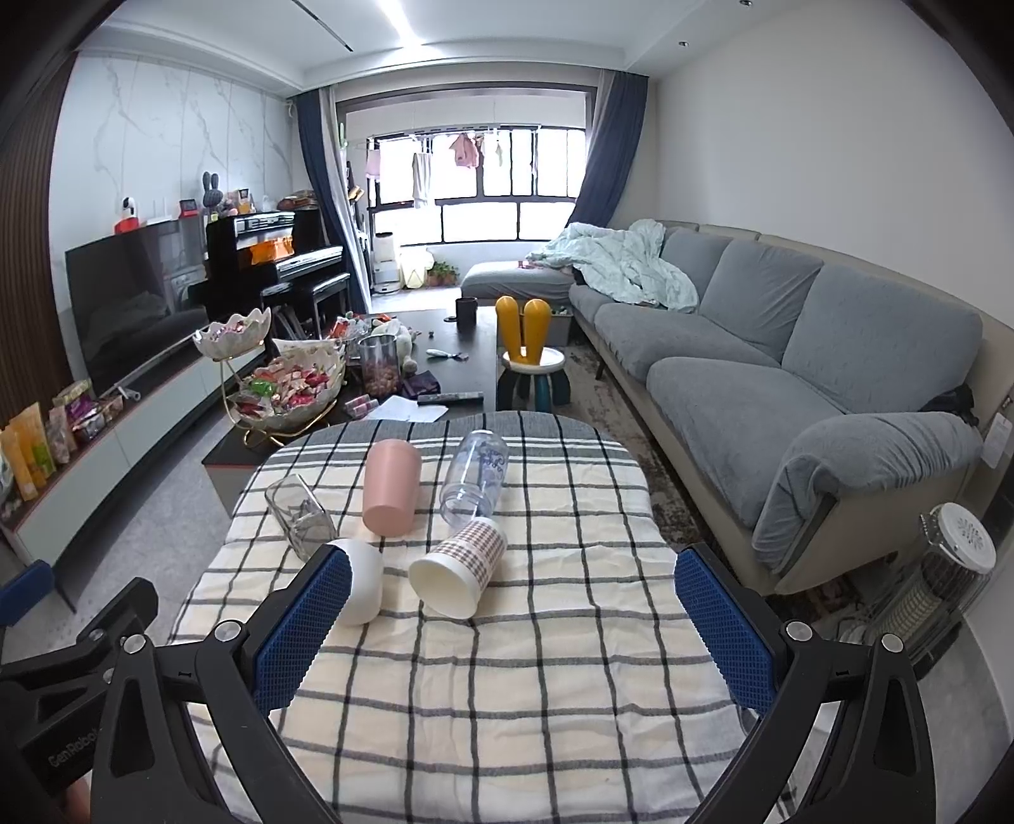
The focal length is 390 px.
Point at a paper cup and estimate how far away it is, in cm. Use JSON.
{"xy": [452, 576], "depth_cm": 32.4}
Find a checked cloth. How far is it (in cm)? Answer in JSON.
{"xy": [578, 699], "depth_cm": 27.4}
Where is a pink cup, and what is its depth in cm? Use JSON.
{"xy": [392, 461], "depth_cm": 46.0}
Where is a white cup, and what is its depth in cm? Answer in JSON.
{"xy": [360, 608], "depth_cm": 31.5}
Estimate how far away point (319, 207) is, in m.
2.783
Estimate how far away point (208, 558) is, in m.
0.944
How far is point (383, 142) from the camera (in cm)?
333.6
